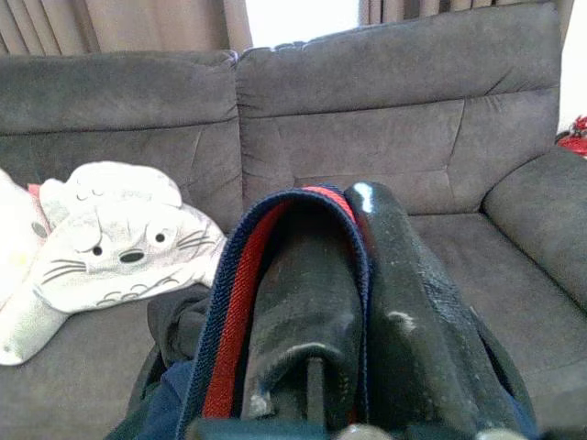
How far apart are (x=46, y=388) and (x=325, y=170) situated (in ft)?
2.526

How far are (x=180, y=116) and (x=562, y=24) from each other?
115.4cm

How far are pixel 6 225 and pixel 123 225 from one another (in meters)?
0.270

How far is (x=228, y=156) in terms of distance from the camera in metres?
1.034

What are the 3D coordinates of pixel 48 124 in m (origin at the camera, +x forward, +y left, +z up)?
(1.023, 0.682, 0.257)

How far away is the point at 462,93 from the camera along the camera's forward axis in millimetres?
979

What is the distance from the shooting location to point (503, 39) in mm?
949

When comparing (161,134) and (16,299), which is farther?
(161,134)

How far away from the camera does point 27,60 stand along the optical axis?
102.1 cm

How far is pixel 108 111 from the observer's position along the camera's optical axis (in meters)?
1.007

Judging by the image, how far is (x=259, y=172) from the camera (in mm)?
1035

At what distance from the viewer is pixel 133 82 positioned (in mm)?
1001

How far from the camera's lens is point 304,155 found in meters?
1.008

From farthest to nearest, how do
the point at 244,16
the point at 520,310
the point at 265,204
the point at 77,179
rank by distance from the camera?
the point at 244,16
the point at 77,179
the point at 520,310
the point at 265,204

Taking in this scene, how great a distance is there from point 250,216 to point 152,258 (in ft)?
2.459

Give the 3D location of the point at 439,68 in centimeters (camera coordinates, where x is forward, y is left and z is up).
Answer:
(96.4, -38.1, 38.7)

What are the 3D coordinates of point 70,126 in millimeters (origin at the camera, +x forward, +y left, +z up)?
(1025, 621, 249)

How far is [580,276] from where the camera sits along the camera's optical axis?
0.686m

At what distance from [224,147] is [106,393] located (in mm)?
643

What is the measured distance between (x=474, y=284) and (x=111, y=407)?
738mm

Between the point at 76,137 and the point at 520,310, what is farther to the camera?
the point at 76,137

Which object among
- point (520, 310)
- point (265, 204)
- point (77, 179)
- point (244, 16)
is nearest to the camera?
point (265, 204)

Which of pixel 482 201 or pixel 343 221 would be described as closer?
pixel 343 221
